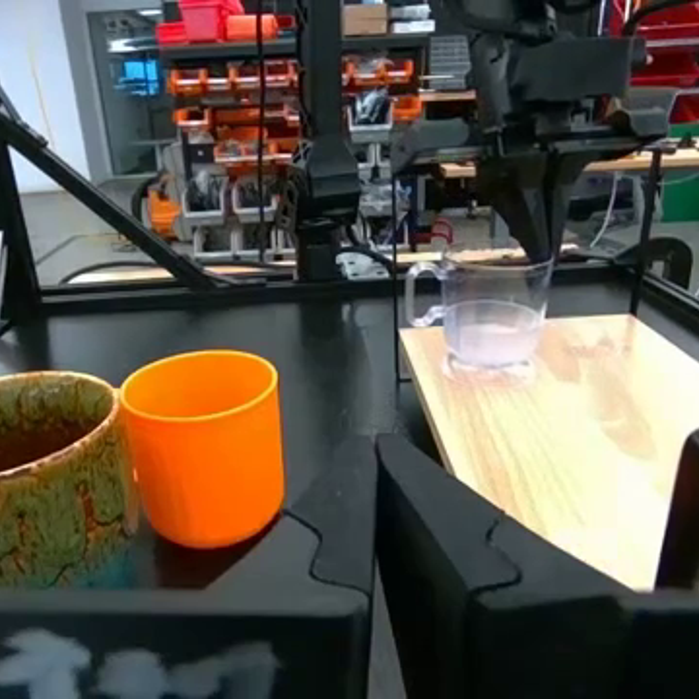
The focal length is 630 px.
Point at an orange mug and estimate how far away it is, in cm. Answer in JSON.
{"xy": [218, 482], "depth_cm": 33.0}
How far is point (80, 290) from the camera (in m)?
0.797
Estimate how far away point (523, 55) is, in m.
0.372
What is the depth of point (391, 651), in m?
0.272
